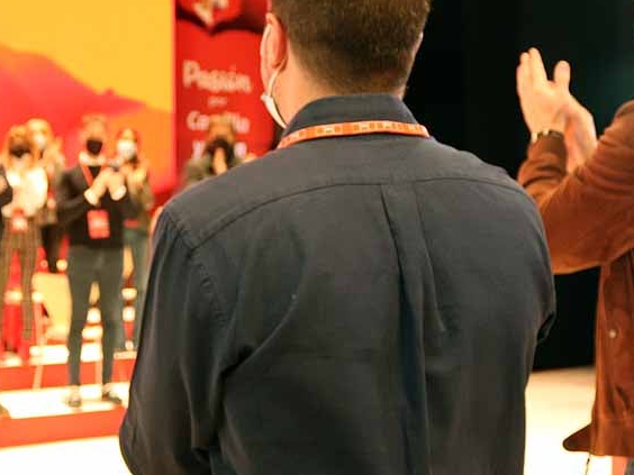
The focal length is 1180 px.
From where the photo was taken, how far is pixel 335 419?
1039mm

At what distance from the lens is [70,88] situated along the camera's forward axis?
845 centimetres

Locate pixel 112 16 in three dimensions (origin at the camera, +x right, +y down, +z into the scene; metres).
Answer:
(-1.51, -1.64, 8.63)

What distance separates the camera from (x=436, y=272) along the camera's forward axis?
1074mm

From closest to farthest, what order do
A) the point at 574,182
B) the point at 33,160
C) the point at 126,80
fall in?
the point at 574,182
the point at 33,160
the point at 126,80

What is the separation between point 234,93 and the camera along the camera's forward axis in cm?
996

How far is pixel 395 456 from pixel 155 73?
8.06 meters

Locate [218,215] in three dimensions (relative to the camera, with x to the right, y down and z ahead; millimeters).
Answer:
(-86, -20, 1031)

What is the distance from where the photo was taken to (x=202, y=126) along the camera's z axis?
9746mm

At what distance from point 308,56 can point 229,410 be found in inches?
13.6

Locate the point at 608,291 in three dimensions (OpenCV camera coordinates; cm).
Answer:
(42, 8, 171)

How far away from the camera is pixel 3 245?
6241mm

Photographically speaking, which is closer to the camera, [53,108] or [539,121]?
[539,121]

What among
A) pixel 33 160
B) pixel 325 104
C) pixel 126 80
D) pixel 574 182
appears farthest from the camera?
pixel 126 80

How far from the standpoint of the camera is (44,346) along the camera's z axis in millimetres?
8258

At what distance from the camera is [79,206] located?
647cm

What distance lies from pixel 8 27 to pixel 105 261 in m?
2.44

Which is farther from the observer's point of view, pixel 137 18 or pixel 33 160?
pixel 137 18

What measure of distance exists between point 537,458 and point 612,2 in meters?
4.37

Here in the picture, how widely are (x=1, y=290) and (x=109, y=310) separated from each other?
0.75m

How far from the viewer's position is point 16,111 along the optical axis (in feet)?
27.1

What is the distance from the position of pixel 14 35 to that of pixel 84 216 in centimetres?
230

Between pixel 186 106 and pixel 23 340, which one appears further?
pixel 186 106
